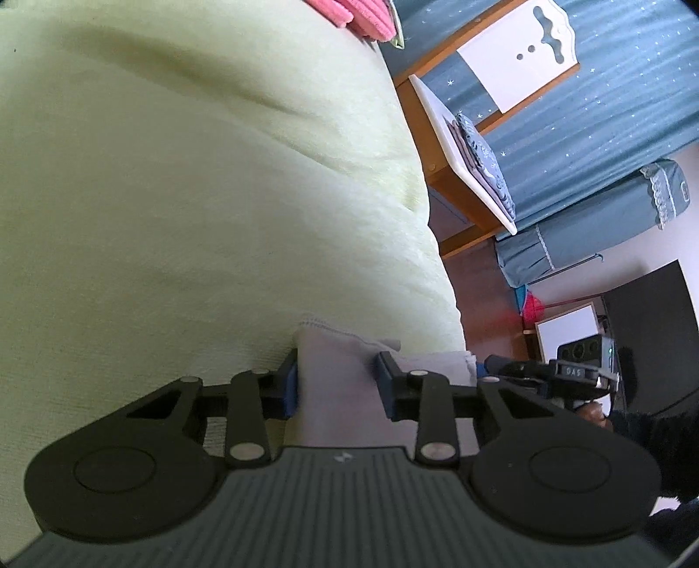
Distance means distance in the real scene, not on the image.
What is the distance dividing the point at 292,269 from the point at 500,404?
13.8 centimetres

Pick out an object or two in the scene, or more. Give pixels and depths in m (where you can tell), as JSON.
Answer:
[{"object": "wooden chair", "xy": [459, 174]}, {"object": "folded pale lilac cloth", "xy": [341, 362]}, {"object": "pale green sofa cover", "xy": [196, 196], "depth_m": 0.146}]

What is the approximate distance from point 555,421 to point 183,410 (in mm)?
95

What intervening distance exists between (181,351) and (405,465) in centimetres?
10.1

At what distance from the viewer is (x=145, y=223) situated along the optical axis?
0.120 meters

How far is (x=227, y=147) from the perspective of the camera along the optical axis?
172 mm

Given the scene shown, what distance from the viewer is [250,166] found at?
18.2cm

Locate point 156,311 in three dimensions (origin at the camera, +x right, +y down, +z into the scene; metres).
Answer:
(-0.079, 0.010, 0.114)

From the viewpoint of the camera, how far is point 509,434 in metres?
0.061

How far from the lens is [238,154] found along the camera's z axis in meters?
0.177

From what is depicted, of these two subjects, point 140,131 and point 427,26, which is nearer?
point 140,131

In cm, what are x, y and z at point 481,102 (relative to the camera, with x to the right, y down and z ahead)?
(58.1, -82.1, 118.2)

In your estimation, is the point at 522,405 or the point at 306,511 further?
the point at 522,405

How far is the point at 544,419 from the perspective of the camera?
65 millimetres

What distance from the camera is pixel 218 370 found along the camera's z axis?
12.8 centimetres

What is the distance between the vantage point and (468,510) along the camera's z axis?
0.043 m

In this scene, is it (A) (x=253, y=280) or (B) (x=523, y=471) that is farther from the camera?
(A) (x=253, y=280)

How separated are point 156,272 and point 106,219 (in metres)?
0.034
